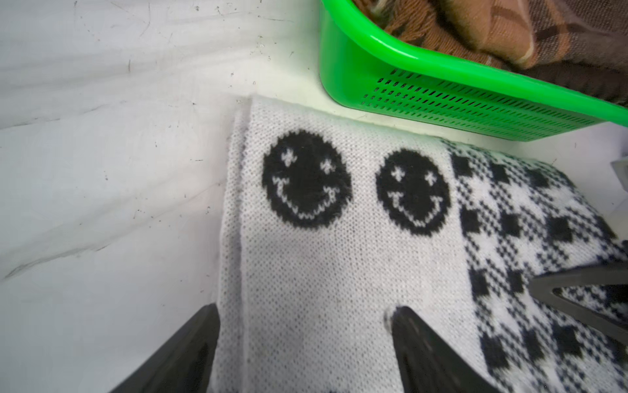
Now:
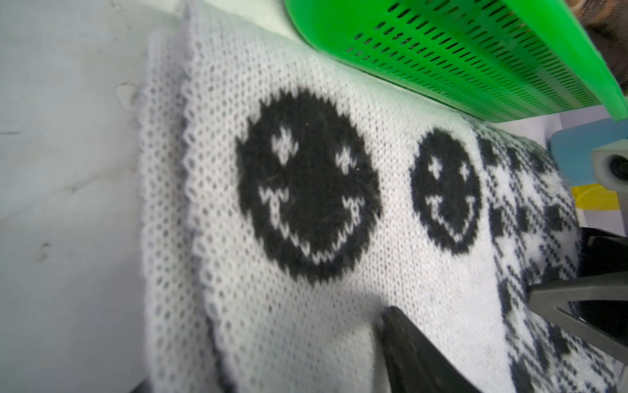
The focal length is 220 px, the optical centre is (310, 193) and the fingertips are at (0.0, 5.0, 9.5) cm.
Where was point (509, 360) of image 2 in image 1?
[480, 332]
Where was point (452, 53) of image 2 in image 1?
[435, 96]
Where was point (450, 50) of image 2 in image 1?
[432, 95]
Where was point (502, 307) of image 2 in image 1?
[473, 288]
